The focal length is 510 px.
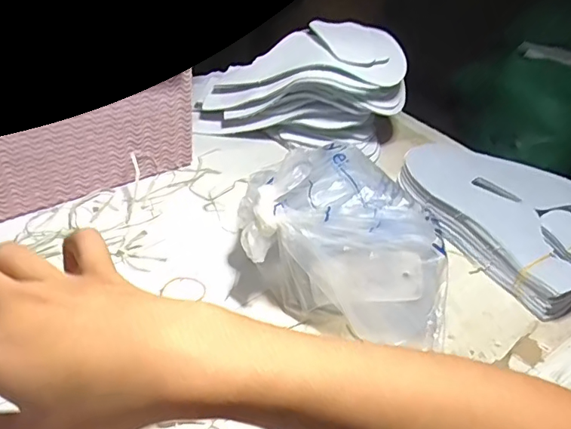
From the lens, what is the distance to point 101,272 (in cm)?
28.3

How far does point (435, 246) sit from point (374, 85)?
28.1cm

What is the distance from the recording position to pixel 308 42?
717 millimetres

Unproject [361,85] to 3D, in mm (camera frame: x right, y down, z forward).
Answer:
(100, -169, 673)

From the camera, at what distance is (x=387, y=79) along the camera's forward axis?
0.701 m

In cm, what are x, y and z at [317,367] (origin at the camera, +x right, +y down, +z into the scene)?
(1.5, 7.1, 23.8)

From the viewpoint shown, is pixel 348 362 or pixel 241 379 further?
pixel 348 362

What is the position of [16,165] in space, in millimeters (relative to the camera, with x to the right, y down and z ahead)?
(-288, -53, 551)

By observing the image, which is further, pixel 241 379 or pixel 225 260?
pixel 225 260

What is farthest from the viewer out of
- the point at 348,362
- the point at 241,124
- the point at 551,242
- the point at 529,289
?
the point at 241,124

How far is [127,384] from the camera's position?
217 mm

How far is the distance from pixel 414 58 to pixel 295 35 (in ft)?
7.044

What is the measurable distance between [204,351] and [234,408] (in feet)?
0.091

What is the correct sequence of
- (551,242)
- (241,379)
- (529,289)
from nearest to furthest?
(241,379) → (529,289) → (551,242)

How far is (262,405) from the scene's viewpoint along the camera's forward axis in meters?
0.225

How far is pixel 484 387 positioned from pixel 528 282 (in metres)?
0.327

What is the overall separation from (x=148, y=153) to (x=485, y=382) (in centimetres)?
50.4

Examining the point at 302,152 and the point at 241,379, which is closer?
the point at 241,379

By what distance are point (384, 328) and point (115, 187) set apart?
375 mm

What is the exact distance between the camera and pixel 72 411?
0.222 meters

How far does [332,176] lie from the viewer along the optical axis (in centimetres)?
54.3

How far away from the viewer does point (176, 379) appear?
0.716 ft

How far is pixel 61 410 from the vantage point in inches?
8.76
